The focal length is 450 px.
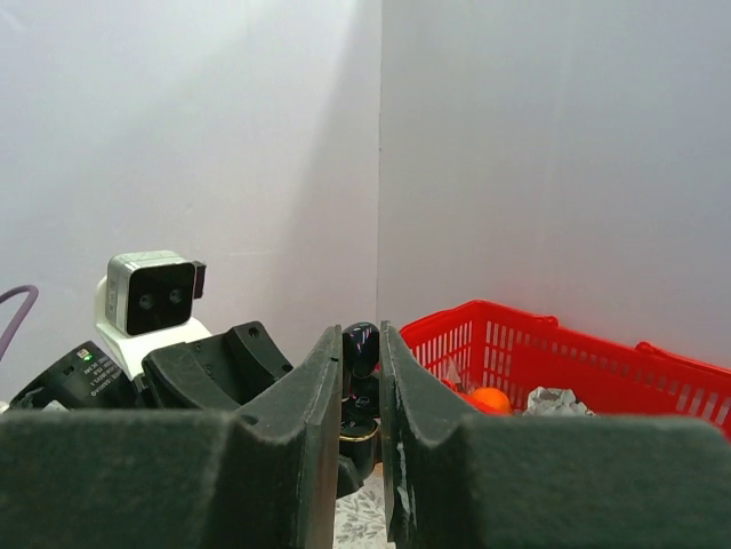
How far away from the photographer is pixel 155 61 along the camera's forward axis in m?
0.665

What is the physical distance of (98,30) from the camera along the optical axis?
611 mm

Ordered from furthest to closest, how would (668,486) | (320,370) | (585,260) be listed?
(585,260)
(320,370)
(668,486)

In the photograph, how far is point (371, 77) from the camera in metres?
0.927

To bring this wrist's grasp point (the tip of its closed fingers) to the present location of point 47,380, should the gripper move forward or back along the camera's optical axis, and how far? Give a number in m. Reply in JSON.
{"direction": "forward", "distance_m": 0.111}

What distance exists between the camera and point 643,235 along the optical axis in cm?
65.7

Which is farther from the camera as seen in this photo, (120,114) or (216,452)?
(120,114)

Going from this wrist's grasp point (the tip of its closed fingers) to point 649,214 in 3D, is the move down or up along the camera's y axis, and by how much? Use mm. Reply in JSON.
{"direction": "up", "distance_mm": 114}

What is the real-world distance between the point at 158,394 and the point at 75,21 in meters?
0.618

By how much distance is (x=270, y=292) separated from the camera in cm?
88.6

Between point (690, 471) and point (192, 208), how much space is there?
79.6cm

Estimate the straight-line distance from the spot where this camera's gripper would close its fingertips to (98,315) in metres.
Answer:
0.178

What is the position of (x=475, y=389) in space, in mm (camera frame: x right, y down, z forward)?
(213, 213, 871)

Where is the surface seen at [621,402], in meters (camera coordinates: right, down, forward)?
(0.397, 0.190, 0.689)

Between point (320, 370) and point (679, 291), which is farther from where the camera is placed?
point (679, 291)

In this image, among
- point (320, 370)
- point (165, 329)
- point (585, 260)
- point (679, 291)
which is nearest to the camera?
point (320, 370)

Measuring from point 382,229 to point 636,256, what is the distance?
0.526m

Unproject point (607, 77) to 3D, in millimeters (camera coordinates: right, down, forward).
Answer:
(356, -298, 655)

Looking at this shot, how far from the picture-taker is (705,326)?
2.032ft

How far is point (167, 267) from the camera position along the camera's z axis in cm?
24.8

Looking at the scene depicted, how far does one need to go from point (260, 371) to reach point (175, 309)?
63 mm

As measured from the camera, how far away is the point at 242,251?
32.59 inches

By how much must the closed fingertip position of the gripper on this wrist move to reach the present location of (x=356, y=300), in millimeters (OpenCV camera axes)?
(-19, 29, 899)

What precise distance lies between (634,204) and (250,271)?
65.1 cm

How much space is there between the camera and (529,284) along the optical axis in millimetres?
800

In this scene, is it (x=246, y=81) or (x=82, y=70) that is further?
(x=246, y=81)

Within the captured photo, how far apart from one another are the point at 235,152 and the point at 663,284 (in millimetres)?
709
